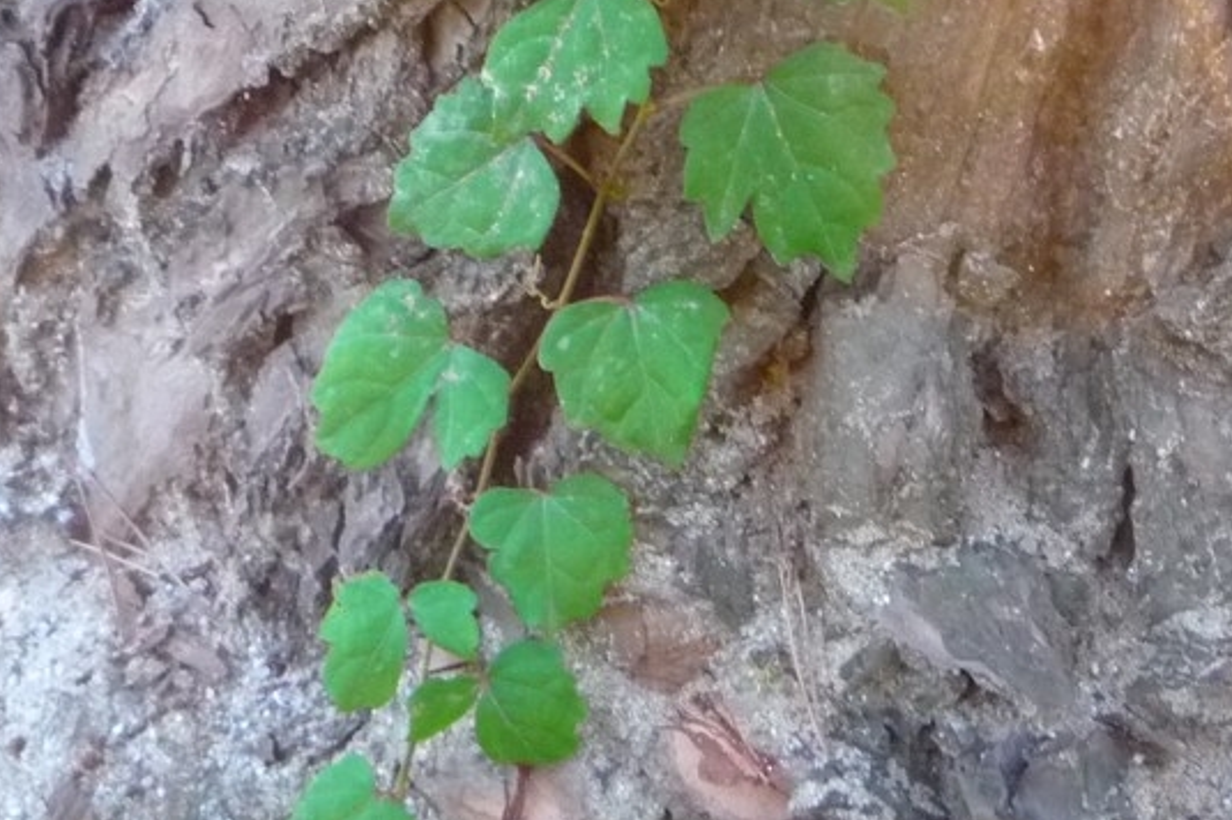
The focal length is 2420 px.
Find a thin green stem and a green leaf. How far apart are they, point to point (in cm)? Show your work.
Thin green stem: pixel (560, 302), depth ~ 57.8 cm
Green leaf: pixel (795, 155), depth ~ 51.6 cm
Gap in the image plane ~ 6.4 cm
Depth gap = 57.8 - 51.6 = 6.2 cm
Total distance = sqrt(gap in the image plane**2 + depth gap**2) = sqrt(6.4**2 + 6.2**2) = 8.9 cm
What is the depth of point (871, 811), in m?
0.596
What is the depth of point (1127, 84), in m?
0.534
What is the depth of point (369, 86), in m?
0.575
